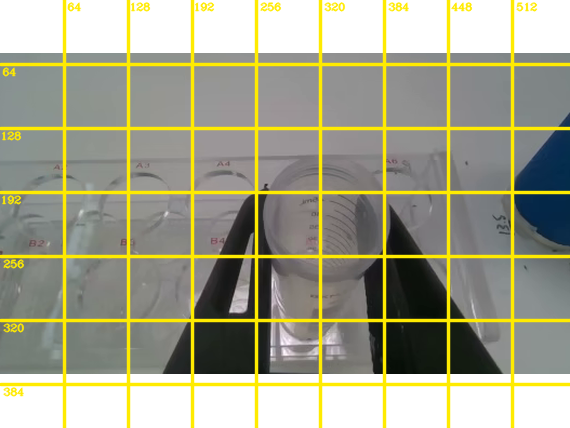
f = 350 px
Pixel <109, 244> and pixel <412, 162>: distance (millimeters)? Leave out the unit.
132
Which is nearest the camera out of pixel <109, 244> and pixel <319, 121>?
pixel <109, 244>
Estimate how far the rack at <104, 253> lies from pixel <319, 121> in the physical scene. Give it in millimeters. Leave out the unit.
170
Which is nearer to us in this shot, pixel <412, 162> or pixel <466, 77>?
pixel <412, 162>
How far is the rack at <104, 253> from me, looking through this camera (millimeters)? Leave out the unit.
142
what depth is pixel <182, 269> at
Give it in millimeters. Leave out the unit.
139
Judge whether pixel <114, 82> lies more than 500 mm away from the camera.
No.
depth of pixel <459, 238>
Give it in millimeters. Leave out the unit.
139
